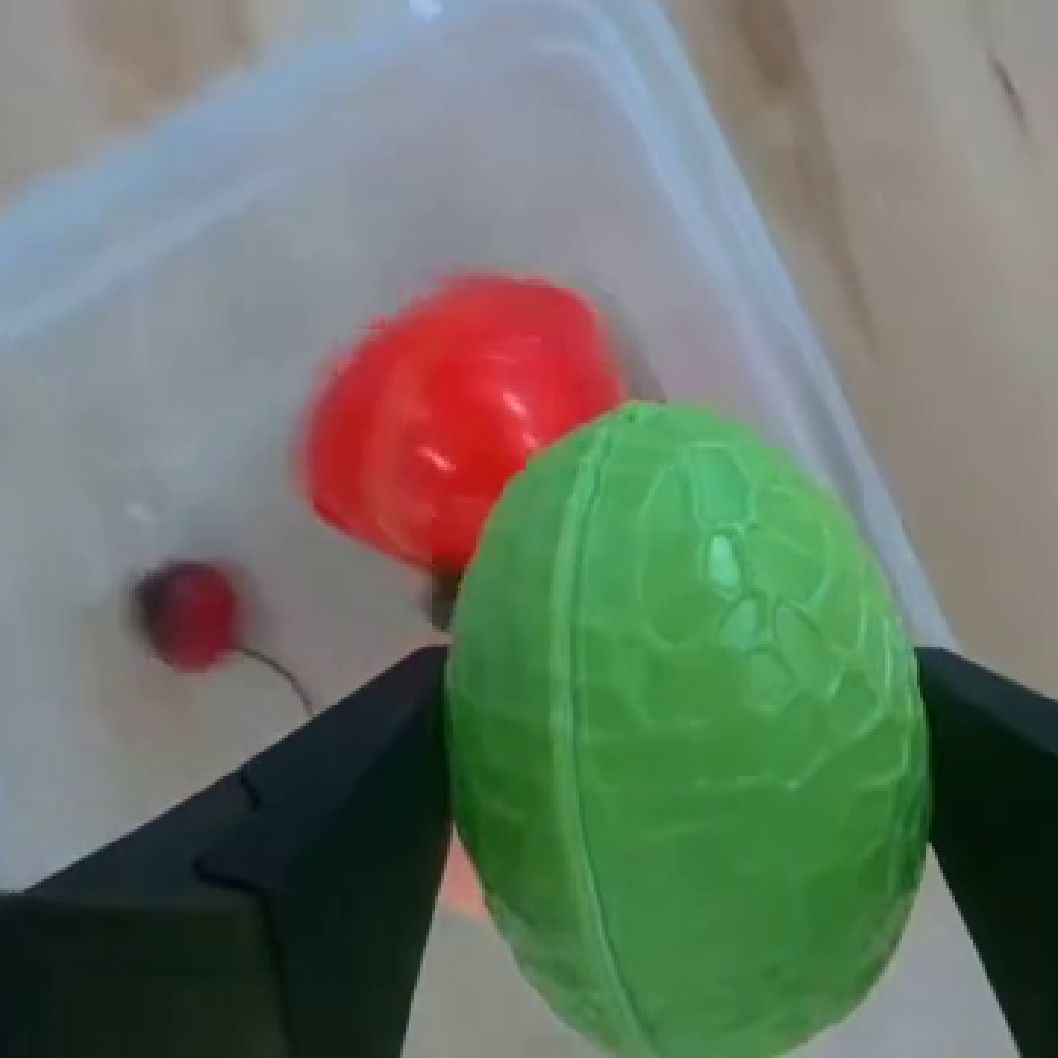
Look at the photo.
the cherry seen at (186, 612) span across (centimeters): 2.2
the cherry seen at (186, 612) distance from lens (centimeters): 20.1
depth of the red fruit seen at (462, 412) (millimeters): 153
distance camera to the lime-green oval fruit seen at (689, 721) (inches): 3.0
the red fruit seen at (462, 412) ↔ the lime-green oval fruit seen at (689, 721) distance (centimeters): 8.8
